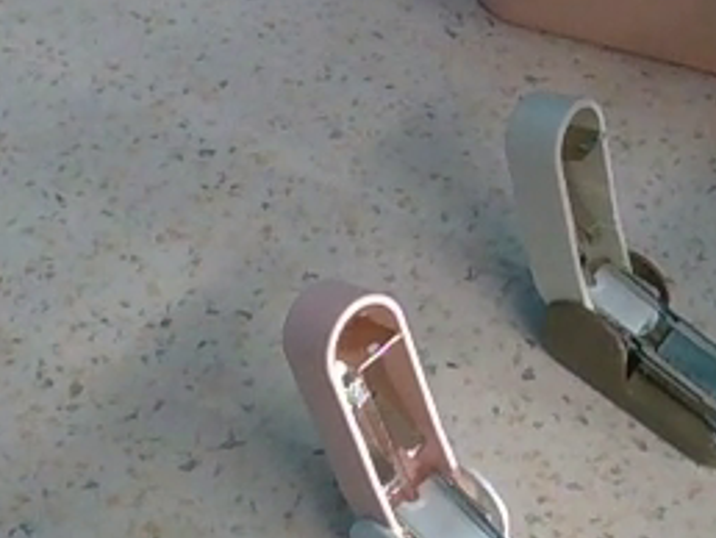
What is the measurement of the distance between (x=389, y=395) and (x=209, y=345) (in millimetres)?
70

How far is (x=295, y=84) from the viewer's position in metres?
0.34

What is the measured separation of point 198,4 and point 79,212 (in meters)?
0.09

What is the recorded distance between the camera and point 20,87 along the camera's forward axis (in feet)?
1.06

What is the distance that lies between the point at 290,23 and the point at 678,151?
0.13 meters

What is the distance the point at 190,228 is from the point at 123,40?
76mm

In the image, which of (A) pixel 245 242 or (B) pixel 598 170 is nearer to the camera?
(B) pixel 598 170

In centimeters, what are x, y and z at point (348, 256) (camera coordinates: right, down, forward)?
(-0.3, -0.4, 30.8)

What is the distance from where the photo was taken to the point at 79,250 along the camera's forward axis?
0.971 feet

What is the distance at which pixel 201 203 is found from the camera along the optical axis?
0.31m

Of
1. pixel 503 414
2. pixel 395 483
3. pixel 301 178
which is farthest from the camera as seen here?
pixel 301 178

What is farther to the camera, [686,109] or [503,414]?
[686,109]

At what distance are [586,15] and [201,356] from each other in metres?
0.17

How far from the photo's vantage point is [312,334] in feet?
0.72

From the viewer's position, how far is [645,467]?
0.28 m

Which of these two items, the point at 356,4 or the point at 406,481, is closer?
the point at 406,481

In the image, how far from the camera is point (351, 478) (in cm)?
23.8

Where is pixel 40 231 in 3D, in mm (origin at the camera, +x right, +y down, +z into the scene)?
(-87, -11, 298)

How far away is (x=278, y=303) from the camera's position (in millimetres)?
296

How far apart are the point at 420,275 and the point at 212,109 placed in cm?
8.4

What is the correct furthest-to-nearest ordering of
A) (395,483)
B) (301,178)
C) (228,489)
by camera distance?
1. (301,178)
2. (228,489)
3. (395,483)

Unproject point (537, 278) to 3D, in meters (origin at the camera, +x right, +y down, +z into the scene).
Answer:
(0.047, 0.002, 0.285)

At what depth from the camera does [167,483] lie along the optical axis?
0.867 ft
